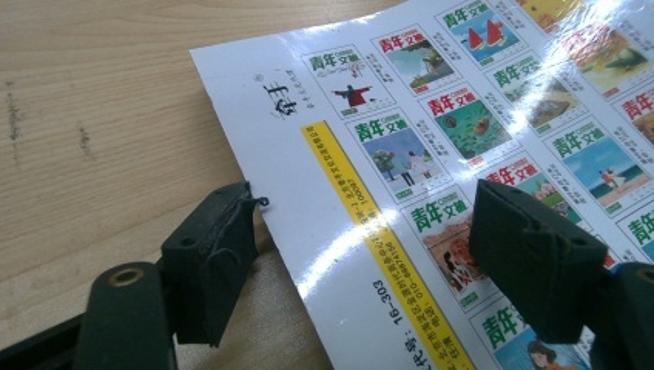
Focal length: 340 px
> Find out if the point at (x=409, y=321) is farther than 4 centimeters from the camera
Yes
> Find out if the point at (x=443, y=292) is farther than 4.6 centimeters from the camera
Yes
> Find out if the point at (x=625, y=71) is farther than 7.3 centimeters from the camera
Yes
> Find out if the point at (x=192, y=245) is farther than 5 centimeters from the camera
Yes
